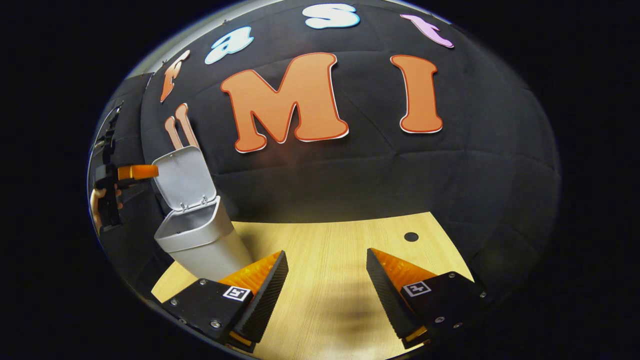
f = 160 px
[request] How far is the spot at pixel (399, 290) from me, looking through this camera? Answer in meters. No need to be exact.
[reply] 0.07 meters.
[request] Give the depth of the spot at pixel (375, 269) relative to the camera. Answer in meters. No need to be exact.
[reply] 0.12 meters.
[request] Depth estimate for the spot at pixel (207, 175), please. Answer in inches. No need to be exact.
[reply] 18 inches.
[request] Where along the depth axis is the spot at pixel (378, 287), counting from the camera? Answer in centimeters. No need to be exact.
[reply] 10 centimeters.
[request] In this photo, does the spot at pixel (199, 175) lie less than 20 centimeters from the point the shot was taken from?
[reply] No.
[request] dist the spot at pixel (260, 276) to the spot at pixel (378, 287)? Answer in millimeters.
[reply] 90 millimeters.
